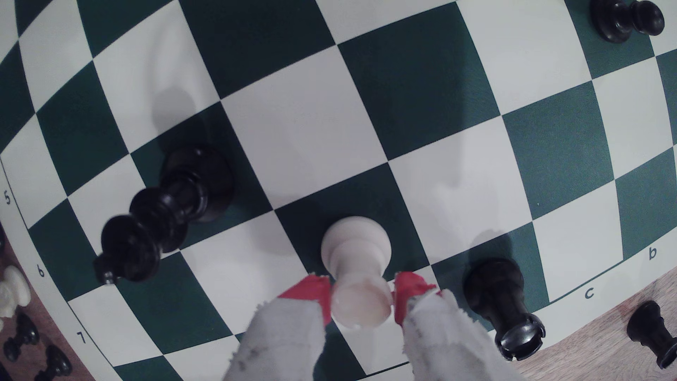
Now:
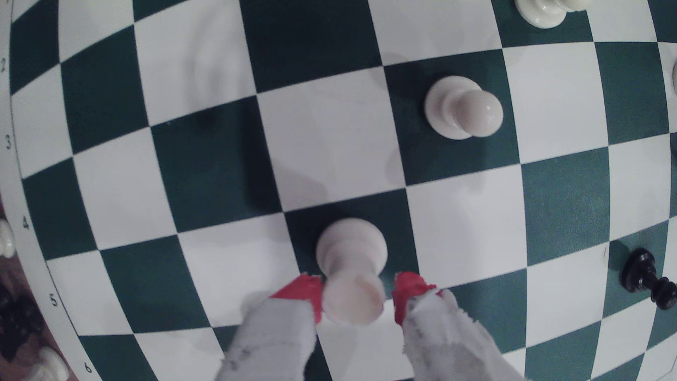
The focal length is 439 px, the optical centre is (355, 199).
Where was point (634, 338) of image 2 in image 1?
[650, 118]
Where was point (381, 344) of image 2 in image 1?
[305, 124]
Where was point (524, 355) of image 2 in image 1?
[502, 126]
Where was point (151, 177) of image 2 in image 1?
[73, 20]
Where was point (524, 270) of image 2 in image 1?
[453, 5]
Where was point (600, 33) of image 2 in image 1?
out of view
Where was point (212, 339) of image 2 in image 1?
[131, 169]
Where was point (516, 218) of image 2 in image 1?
out of view
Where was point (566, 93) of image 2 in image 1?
out of view
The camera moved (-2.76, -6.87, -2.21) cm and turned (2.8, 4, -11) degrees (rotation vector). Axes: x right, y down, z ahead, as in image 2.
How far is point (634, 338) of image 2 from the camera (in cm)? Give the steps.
Match in image 1: (650, 118)
Lens distortion: too large to triangulate
Depth by eye ≈ 15.1 cm
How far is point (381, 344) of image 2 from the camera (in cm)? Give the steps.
Match in image 1: (305, 124)
Lens distortion: too large to triangulate
Depth by eye ≈ 14.3 cm
